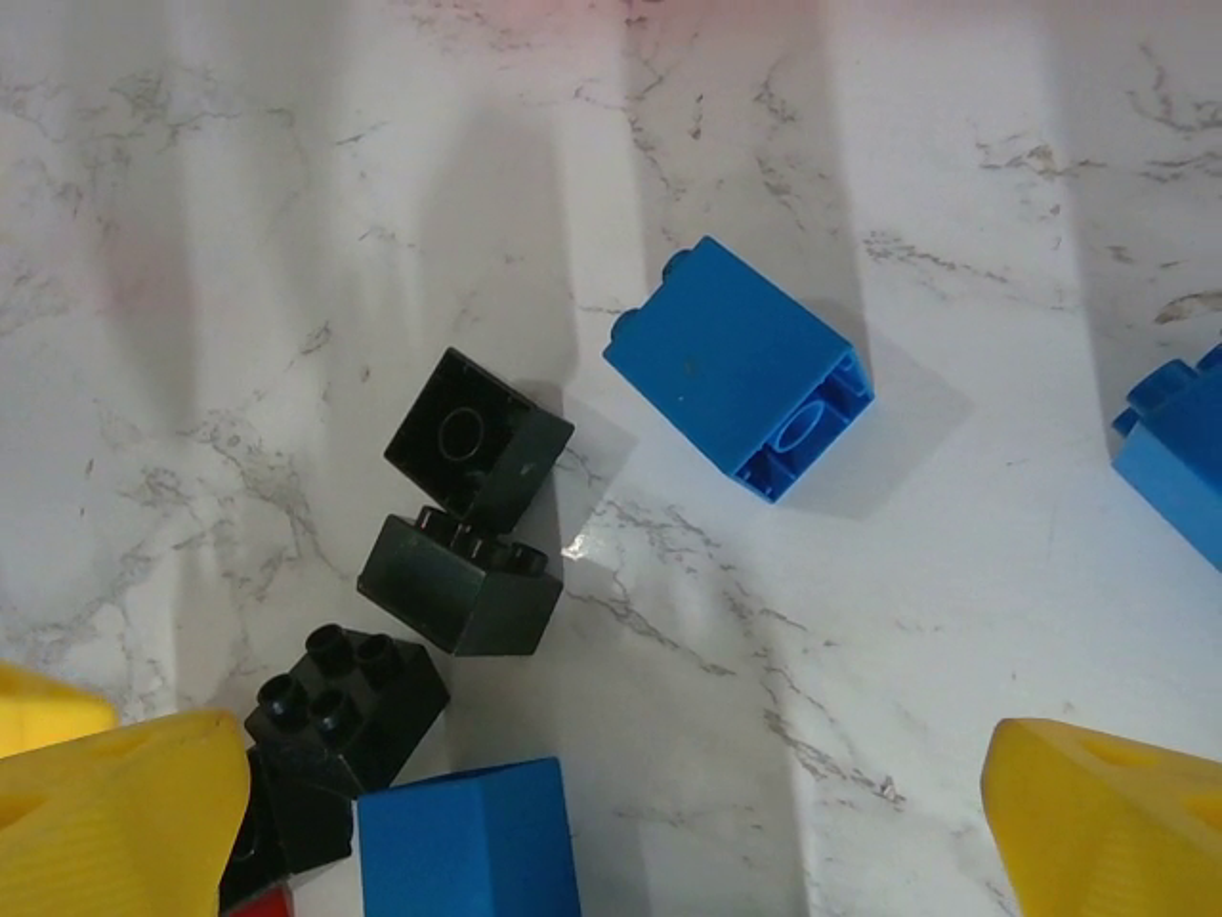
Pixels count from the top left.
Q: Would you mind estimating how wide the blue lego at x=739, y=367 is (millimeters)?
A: ~31 millimeters
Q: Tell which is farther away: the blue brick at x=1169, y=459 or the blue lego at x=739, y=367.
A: The blue lego
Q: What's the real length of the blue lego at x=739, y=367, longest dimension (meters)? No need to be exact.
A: ~0.05 meters
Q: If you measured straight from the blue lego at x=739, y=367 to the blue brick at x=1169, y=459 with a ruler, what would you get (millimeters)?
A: ~67 millimeters
